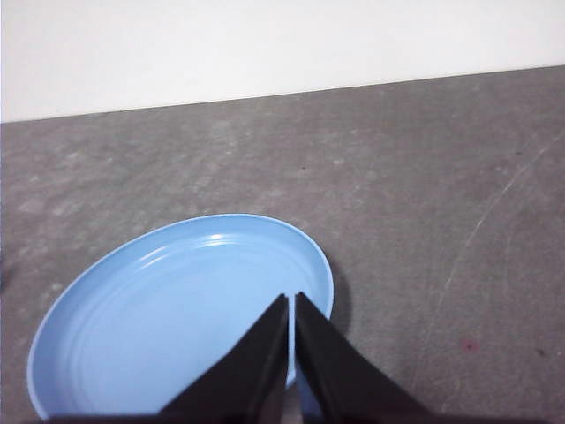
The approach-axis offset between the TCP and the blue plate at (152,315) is 15 centimetres.
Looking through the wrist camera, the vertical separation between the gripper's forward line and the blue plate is 11 centimetres down.
